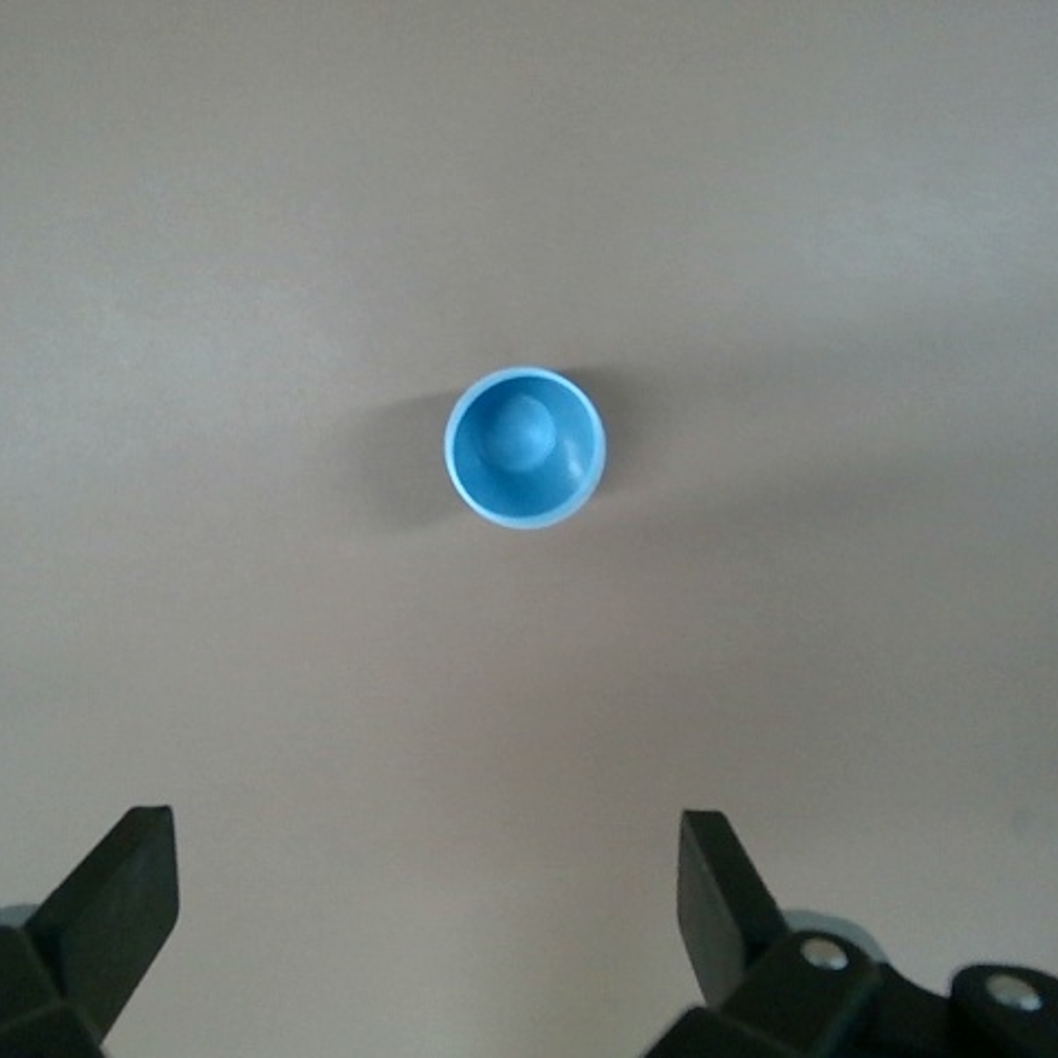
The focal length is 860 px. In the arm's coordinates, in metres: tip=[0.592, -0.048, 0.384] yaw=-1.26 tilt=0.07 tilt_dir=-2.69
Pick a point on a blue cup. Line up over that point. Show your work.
Blue cup: pixel (525, 435)
Where the gripper would land: (458, 544)
Error right in the image: about 0.042 m
Error up in the image: about 0.068 m
Image right, in the arm's axes = (cos(yaw), sin(yaw)) = (cos(-1.26), sin(-1.26)) = (0.306, -0.952)
Image up, in the arm's axes = (-sin(yaw), cos(yaw)) = (0.952, 0.306)
Move = error right * image right + error up * image up = 0.042 * (0.306, -0.952) + 0.068 * (0.952, 0.306) = (0.078, -0.019) m
New position = tip + move = (0.592, -0.048) + (0.078, -0.019) = (0.670, -0.067) m
Length of the move = sqrt(0.078^2 + (-0.019)^2) = 0.080 m
Lined up already (within 0.02 m)? 0.080 >= 0.02, so no
